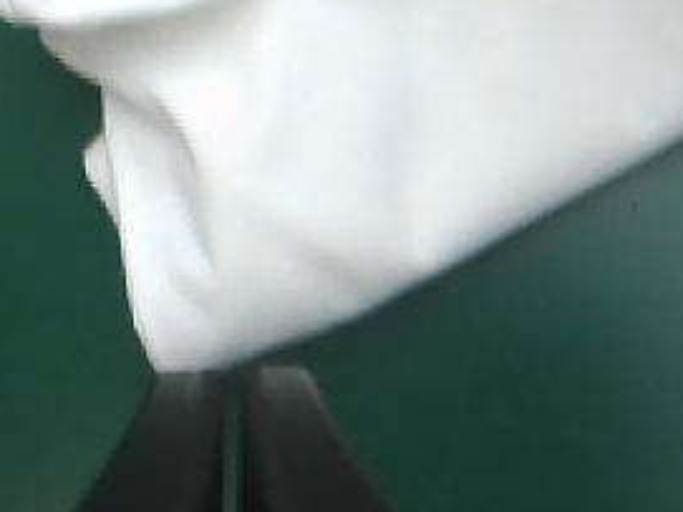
> Give me the range from the camera to the spot at pixel (3,366).
Options: 370 mm | 850 mm | 561 mm | 1289 mm
370 mm
> Say the depth of the spot at pixel (142,301).
Options: 349 mm | 162 mm | 1624 mm | 753 mm
349 mm
> Depth reading at the spot at pixel (464,445)?
Options: 203 mm | 994 mm | 586 mm | 345 mm
345 mm
> How far are the spot at pixel (275,329) and the spot at pixel (142,301) from each other?
Options: 13 mm | 22 mm | 38 mm | 7 mm
38 mm
> The spot at pixel (265,84) is how far from the camera?
Options: 137 mm | 219 mm | 562 mm | 351 mm
351 mm
> At what distance from the camera does the spot at pixel (275,329) appear?
Options: 491 mm | 347 mm
347 mm
> Range to the spot at pixel (525,114)?
Options: 694 mm | 166 mm | 339 mm
339 mm
